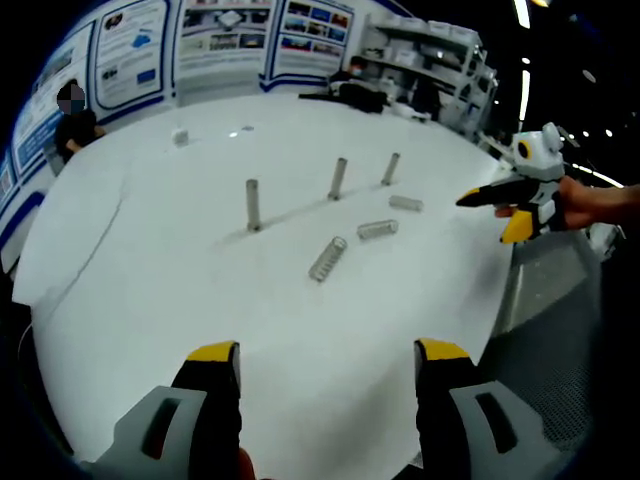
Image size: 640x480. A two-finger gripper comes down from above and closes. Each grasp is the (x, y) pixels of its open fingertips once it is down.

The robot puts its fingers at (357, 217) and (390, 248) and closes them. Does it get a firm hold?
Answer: Yes

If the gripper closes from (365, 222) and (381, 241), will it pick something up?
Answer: Yes

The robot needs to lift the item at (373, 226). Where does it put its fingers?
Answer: [[370, 221], [385, 241]]

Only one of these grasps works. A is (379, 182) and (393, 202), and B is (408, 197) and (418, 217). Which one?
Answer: B

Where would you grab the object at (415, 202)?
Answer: [[400, 195], [417, 218]]

